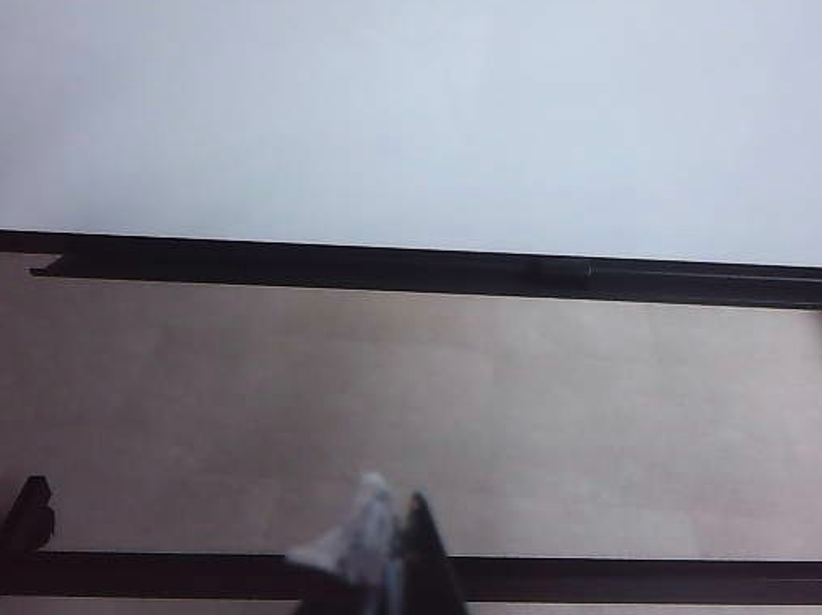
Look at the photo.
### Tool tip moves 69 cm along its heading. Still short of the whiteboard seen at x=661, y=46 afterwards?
No

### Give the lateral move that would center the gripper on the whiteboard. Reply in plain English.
Probably 11.0 cm to the right.

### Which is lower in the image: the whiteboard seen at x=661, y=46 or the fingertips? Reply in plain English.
In the image, the fingertips appear lower than the whiteboard seen at x=661, y=46.

